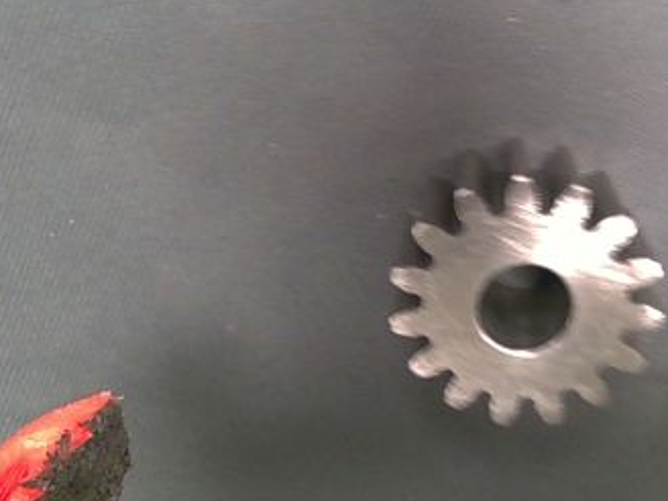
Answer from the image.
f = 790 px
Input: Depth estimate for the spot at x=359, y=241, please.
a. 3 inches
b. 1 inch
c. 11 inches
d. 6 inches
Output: d.
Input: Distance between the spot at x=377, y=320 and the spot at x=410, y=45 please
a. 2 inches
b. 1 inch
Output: a.
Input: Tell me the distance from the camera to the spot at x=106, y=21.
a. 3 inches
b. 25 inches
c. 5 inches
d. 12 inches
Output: c.
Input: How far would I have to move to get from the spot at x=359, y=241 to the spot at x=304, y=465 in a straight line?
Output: 2 inches.
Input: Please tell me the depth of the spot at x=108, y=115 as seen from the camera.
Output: 6 inches.
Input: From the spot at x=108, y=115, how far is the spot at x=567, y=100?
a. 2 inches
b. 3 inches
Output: b.
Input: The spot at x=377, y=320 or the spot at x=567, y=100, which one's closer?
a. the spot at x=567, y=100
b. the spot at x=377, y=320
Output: a.
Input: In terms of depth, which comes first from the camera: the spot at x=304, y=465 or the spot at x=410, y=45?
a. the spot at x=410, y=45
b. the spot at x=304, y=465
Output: a.
